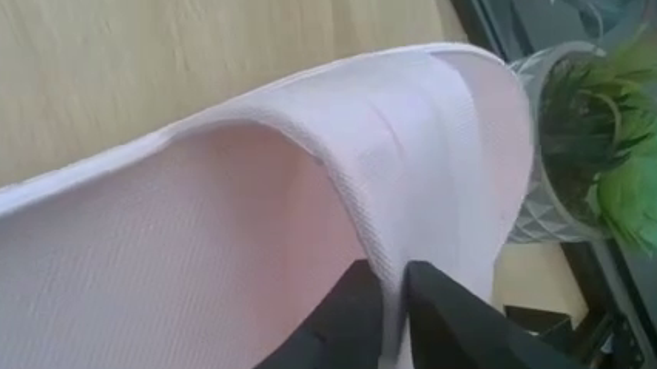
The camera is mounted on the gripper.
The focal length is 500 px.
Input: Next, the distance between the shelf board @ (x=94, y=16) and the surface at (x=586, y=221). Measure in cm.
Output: 28.4 centimeters
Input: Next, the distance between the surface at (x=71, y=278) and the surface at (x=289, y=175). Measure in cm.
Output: 5.6 centimeters
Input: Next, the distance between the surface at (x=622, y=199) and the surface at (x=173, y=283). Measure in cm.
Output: 26.2 centimeters
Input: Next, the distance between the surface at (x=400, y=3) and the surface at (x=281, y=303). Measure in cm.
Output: 14.2 centimeters
